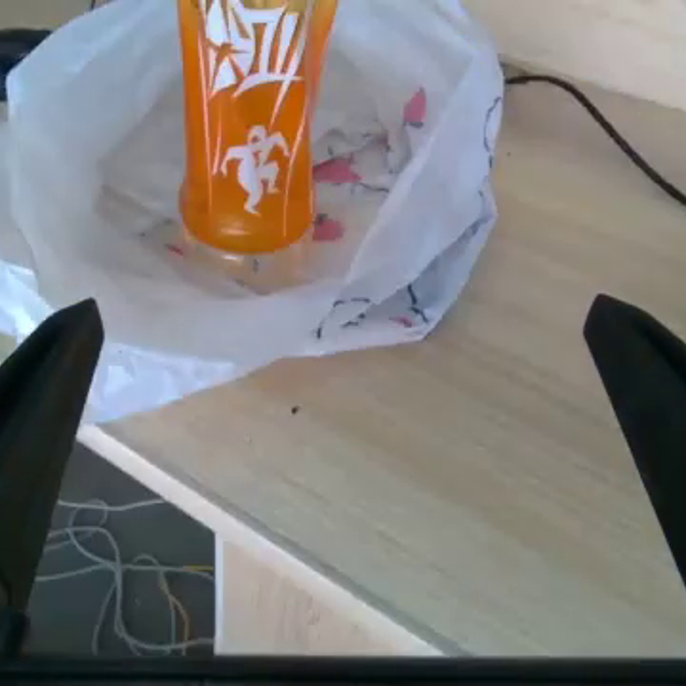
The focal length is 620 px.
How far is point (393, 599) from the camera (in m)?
0.238
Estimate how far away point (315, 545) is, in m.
0.250
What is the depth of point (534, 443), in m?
0.290
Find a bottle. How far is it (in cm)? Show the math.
Pixel: (248, 115)
Edges: (185, 127), (311, 127)
Size in pixels = 311 - 185 = 126 px
True size ≈ 5.5 cm
Distance = focal length × true size / size in pixels = 620 × 5.5 / 126 = 27.1 cm
